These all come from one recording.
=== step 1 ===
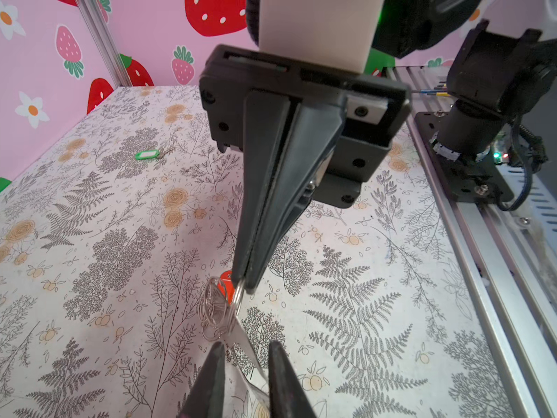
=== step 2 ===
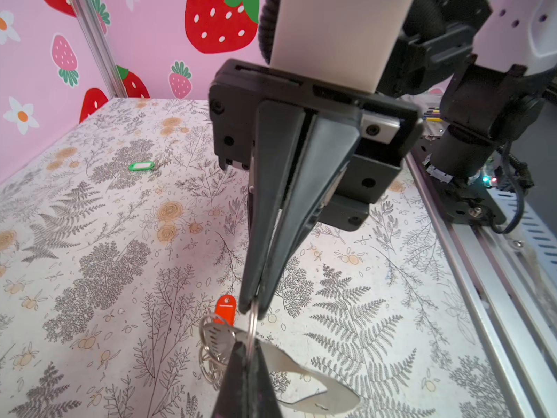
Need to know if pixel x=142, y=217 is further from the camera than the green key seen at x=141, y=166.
No
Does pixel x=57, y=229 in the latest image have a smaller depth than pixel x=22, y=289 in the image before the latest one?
No
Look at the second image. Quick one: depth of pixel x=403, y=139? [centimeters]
12.7 centimeters
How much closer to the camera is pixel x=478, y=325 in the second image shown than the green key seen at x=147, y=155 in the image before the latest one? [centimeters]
15.3 centimeters
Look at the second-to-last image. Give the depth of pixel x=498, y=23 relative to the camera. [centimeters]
29.2 centimeters
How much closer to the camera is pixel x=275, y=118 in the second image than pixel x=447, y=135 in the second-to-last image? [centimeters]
27.4 centimeters
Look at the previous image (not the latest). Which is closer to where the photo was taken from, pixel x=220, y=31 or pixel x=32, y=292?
Pixel x=32, y=292
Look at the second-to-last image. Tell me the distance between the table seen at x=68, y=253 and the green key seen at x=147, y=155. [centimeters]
20.3 centimeters
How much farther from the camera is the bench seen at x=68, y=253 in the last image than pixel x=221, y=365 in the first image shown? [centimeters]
19.9 centimeters
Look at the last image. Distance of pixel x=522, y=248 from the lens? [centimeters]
32.2 centimeters
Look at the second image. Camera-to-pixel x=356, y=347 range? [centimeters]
23.2 centimeters
